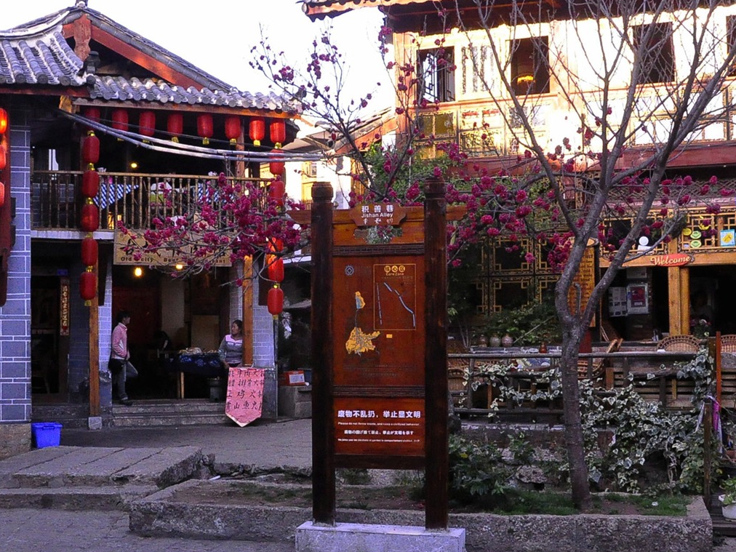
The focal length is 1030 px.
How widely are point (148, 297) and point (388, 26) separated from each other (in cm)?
847

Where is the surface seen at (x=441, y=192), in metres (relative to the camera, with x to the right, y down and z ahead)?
(0.52, -0.59, 7.30)

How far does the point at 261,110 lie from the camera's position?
58.4 feet

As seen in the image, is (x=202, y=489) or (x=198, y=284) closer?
(x=202, y=489)

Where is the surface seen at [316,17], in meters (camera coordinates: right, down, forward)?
(-0.83, -4.12, 16.35)

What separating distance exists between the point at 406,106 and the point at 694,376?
172 inches

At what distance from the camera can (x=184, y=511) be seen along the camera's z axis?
8.06m

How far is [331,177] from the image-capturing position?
2756 centimetres

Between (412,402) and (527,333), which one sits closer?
(412,402)

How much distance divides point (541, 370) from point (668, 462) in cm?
240

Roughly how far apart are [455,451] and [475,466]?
0.62ft

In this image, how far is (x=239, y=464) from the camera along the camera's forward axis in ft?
34.8

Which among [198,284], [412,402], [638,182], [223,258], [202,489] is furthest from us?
[198,284]

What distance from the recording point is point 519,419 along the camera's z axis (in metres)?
11.5

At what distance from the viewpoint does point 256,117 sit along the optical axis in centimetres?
1797

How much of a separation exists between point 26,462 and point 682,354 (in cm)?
697

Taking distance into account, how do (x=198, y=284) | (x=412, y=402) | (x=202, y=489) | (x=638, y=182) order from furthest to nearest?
(x=198, y=284) > (x=638, y=182) > (x=202, y=489) > (x=412, y=402)

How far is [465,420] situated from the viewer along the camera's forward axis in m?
12.0

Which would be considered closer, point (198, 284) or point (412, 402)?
point (412, 402)

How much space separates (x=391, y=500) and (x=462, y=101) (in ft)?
30.1

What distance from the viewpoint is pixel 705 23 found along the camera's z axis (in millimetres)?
7245

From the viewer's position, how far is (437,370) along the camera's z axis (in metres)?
7.28

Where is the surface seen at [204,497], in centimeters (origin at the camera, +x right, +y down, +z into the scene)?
(-137, 185, 854)
